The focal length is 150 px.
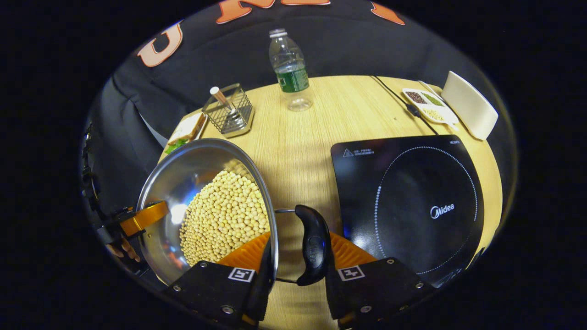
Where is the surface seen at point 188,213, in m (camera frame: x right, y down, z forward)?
(-0.193, 0.094, 0.203)

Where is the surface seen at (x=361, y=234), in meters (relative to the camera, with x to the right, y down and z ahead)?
(0.078, 0.087, 0.139)

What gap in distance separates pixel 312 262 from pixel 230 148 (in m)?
0.151

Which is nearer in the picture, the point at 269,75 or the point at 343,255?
the point at 343,255

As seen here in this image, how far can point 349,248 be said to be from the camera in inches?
3.62

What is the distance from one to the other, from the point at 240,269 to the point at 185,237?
22.0 centimetres

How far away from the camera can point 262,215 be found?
17.2cm

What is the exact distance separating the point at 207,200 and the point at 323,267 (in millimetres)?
206

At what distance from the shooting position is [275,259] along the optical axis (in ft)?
0.286

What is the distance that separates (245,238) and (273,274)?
10.0 cm

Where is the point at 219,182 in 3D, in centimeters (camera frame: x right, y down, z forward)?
(-12.0, 2.4, 21.3)

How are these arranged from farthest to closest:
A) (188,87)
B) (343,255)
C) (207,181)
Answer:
(188,87), (207,181), (343,255)

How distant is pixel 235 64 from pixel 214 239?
1.793ft

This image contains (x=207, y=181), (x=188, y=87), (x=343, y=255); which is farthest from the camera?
(x=188, y=87)

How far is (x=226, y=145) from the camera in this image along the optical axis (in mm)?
156

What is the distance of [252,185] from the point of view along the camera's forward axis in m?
0.195

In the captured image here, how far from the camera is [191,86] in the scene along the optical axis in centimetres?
36.8

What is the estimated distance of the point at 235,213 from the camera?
183 mm

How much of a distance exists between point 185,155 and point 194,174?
0.159 feet

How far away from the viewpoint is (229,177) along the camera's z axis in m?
0.211

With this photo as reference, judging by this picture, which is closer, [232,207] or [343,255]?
[343,255]

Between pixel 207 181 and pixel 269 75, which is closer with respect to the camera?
pixel 207 181

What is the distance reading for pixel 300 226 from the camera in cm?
18.1
